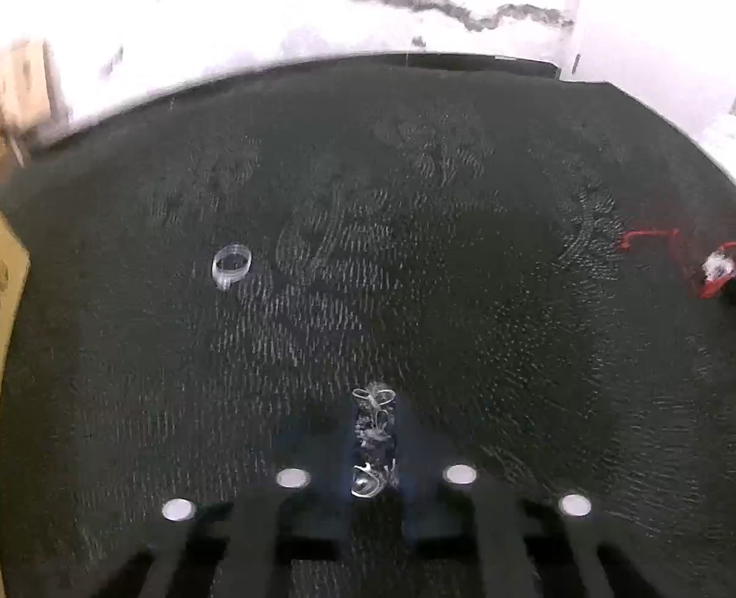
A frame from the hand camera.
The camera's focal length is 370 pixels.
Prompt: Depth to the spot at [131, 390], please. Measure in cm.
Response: I'd say 12 centimetres.

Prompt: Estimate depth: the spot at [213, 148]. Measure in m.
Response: Roughly 0.22 metres from the viewpoint.

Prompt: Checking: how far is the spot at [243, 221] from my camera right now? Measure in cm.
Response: Depth: 18 centimetres.

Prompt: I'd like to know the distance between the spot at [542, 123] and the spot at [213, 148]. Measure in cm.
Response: Straight line: 26 centimetres.

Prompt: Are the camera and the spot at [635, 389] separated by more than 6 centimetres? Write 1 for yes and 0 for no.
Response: 1

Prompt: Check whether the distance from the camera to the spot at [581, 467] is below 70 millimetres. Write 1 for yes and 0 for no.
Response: 0

